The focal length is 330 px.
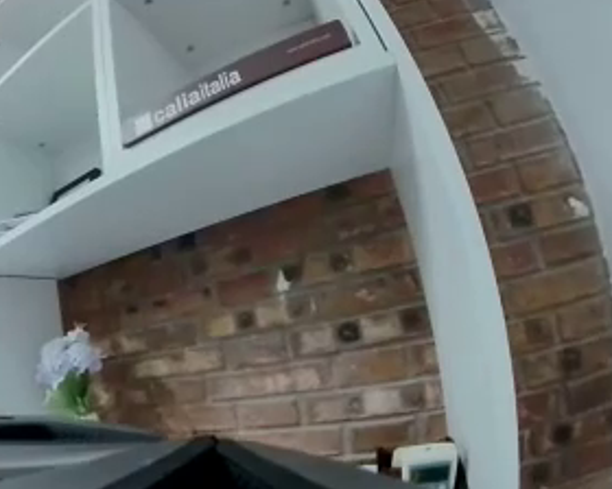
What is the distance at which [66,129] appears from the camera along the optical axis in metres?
0.594

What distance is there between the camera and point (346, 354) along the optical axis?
0.539 meters

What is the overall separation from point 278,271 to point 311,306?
0.275 feet

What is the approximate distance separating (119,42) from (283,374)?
579 millimetres

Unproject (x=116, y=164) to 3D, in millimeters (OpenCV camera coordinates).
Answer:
(-197, -91, 312)

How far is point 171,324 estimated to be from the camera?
606 millimetres

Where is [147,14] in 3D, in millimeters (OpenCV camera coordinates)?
(-227, -376, 433)

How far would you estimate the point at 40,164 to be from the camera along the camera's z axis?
2.005ft

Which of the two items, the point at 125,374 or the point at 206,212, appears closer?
the point at 206,212

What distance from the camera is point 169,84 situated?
48.3 cm

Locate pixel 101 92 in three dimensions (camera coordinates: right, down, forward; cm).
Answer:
(-23.7, -19.4, 33.6)

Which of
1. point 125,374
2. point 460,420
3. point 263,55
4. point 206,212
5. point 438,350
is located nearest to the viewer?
point 263,55

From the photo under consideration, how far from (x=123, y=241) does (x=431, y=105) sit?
47.6 centimetres

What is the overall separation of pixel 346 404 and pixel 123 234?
0.463m

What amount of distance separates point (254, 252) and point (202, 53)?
38.7 cm

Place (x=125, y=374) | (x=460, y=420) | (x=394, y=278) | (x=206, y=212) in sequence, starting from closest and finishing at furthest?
(x=460, y=420) → (x=206, y=212) → (x=394, y=278) → (x=125, y=374)

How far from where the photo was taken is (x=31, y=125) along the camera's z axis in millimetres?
532

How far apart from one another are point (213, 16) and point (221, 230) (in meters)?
0.381

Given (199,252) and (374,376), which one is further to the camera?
(199,252)

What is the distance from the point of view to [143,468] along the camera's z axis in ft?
0.232

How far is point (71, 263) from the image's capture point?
51.9cm

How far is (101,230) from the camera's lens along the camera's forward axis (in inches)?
16.57

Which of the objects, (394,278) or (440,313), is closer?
(440,313)
